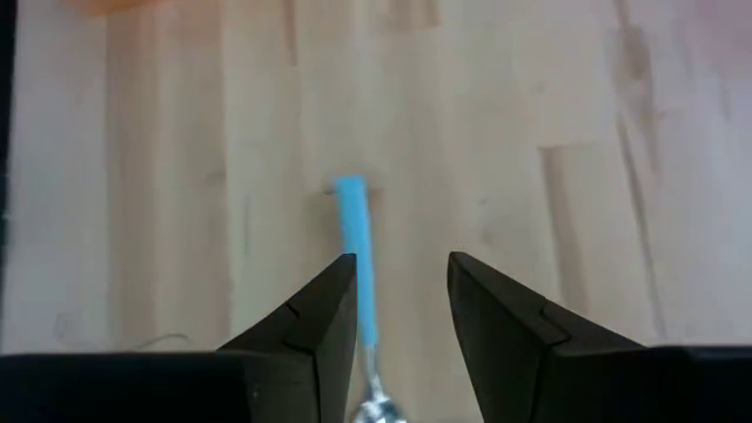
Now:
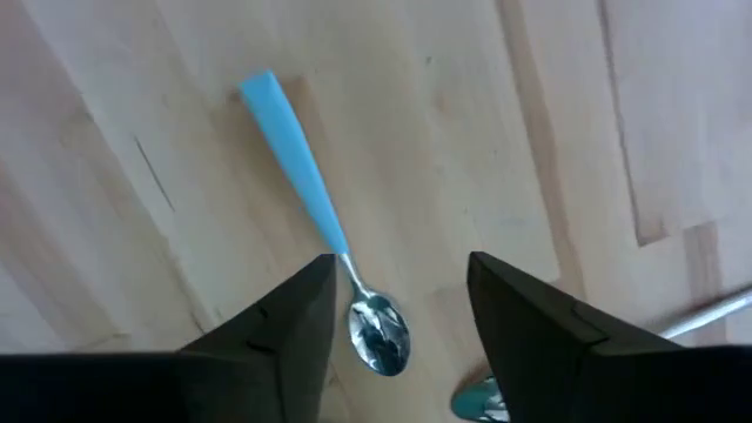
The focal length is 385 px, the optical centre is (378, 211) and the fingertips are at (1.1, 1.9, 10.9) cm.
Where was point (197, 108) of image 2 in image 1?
[299, 191]
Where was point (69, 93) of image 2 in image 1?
[220, 158]
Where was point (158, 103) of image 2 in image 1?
[273, 181]
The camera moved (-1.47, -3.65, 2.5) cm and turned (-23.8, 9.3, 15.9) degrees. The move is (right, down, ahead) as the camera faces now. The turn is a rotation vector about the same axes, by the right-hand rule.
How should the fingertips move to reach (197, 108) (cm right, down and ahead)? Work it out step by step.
Match in image 1: (299, 191)
Lens distortion: small
Corrected for the turn = (299, 191) rotated by (23.8, -9.3, -15.9) degrees = (191, 50)
Disparity in y = 50 - 108 = -58 px
Pixels from centre = 50 - 211 = -161 px
Depth = (focal length · move down - pixels from centre · move ahead) / disparity = (385 · (-3.65) - (-161) · 2.5) / (-58) = (-1405.25 - (-402.5)) / (-58) = -1002.75 / (-58) = 17.3 cm
Right of the camera = (x - centre x) · depth / focal length = (197 - 378) · 17.3 / 385 = -8.1 cm
Down from the camera = (y - centre y) · depth / focal length = (108 - 211) · 17.3 / 385 = -4.6 cm
From the fingertips = (right, down, depth) - fingertips = (-8.1, -4.6, 17.3) - (1.1, 1.9, 10.9) = (-9.2, -6.5, 6.4) cm
Is that point where the fingertips would close? no
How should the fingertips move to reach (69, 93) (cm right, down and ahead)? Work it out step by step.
Match in image 1: (220, 158)
Lens distortion: small
Corrected for the turn = (220, 158) rotated by (23.8, -9.3, -15.9) degrees = (75, 32)
Disparity in y = 32 - 93 = -61 px
Pixels from centre = 32 - 211 = -179 px
Depth = (focal length · move down - pixels from centre · move ahead) / disparity = (385 · (-3.65) - (-179) · 2.5) / (-61) = (-1405.25 - (-447.5)) / (-61) = -957.75 / (-61) = 15.7 cm
Right of the camera ≈ -12.8 cm
Down from the camera ≈ -4.9 cm
From the fingertips = (right, down, depth) - fingertips = (-12.8, -4.9, 15.7) - (1.1, 1.9, 10.9) = (-13.9, -6.8, 4.8) cm
Is that point where the fingertips would close? no
